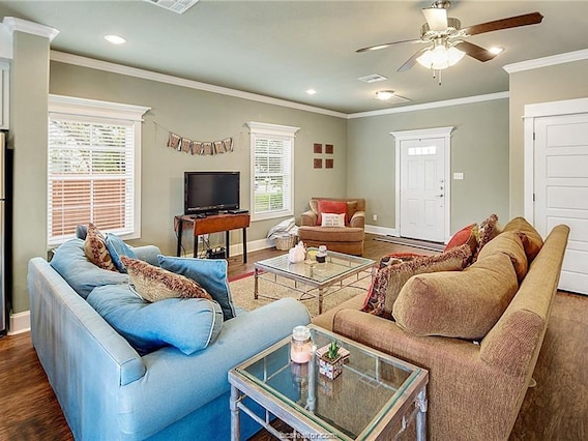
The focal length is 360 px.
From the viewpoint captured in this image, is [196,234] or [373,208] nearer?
[196,234]

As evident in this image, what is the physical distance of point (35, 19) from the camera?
3093 mm

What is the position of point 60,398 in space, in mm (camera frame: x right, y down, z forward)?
(-1271, 969, 2043)

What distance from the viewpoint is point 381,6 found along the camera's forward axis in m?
2.76

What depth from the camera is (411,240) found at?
7.06m

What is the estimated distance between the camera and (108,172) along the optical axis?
4526 mm

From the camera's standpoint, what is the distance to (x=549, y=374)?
236 cm

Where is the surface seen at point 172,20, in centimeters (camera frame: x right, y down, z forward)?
(-101, -168, 309)

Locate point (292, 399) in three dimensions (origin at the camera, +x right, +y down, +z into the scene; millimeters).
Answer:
(-4, 653, 1334)

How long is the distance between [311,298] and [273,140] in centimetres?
353

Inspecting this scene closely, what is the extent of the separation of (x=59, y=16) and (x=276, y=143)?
386 centimetres

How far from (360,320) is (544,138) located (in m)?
3.70

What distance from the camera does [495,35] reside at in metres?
3.33

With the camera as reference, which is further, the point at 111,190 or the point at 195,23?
the point at 111,190

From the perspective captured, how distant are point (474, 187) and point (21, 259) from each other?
6379mm

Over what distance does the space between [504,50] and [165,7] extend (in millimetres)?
3305

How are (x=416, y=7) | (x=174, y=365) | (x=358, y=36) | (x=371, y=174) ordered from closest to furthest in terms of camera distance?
(x=174, y=365), (x=416, y=7), (x=358, y=36), (x=371, y=174)

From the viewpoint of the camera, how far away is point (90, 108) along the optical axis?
4.26m

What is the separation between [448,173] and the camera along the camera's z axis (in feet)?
21.6

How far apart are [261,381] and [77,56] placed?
4251mm

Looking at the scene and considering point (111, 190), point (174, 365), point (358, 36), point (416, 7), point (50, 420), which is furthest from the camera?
point (111, 190)

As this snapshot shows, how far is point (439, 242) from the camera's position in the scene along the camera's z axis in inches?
268

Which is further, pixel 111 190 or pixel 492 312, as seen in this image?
pixel 111 190
